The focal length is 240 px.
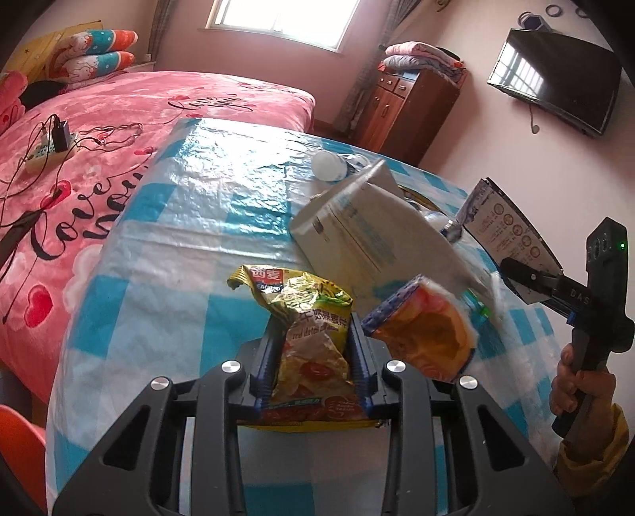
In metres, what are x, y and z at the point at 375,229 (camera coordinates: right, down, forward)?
(0.042, -0.020, 0.163)

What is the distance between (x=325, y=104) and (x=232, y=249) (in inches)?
101.38

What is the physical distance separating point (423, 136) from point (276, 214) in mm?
1581

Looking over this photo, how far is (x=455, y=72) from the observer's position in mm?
1017

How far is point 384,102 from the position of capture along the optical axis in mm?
1527

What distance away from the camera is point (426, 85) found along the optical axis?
1.09m

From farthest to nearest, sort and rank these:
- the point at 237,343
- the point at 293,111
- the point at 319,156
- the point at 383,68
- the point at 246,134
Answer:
the point at 383,68 → the point at 293,111 → the point at 246,134 → the point at 319,156 → the point at 237,343

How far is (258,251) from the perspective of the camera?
0.18 meters

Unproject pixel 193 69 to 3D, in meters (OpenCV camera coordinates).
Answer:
(-1.281, -2.008, 1.759)

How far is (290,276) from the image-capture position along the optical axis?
0.12 meters

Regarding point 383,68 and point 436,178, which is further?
point 383,68

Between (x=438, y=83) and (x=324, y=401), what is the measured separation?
5.524 feet

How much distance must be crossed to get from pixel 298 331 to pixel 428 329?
63 mm

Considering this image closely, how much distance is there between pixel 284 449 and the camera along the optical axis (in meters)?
0.10

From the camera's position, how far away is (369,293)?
0.16 metres

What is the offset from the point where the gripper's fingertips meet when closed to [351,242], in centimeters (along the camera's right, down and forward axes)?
(2.6, -4.6, 3.8)

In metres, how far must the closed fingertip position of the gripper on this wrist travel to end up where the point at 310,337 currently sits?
0.04

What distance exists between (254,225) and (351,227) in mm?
80

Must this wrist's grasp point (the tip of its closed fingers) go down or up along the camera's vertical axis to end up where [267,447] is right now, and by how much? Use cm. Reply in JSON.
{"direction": "down", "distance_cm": 6.0}

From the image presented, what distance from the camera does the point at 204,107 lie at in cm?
60.2

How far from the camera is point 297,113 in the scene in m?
0.83

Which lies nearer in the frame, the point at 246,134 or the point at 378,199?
the point at 378,199

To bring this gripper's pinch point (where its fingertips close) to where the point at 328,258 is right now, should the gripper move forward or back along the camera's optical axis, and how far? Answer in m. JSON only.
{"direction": "forward", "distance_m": 0.045}

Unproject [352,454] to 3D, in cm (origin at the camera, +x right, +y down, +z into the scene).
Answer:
(2.1, 10.8, 10.1)

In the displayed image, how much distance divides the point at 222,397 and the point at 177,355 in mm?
70

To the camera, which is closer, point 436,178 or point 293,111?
point 436,178

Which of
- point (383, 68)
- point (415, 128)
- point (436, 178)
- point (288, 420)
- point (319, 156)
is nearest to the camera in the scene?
point (288, 420)
